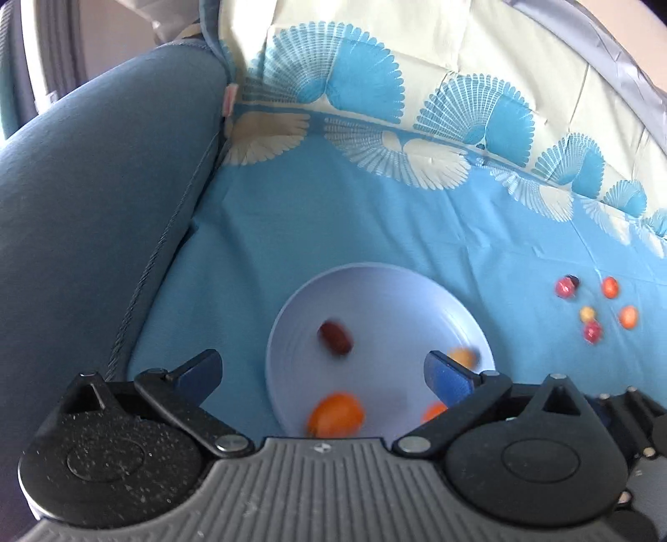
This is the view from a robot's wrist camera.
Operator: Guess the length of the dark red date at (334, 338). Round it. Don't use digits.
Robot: three centimetres
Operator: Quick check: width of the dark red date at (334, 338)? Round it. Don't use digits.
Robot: two centimetres
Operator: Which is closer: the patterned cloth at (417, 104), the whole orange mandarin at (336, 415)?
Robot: the whole orange mandarin
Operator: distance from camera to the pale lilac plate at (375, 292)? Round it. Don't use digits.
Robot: twenty-nine centimetres
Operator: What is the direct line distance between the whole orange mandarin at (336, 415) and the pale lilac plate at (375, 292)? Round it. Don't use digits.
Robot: thirteen centimetres
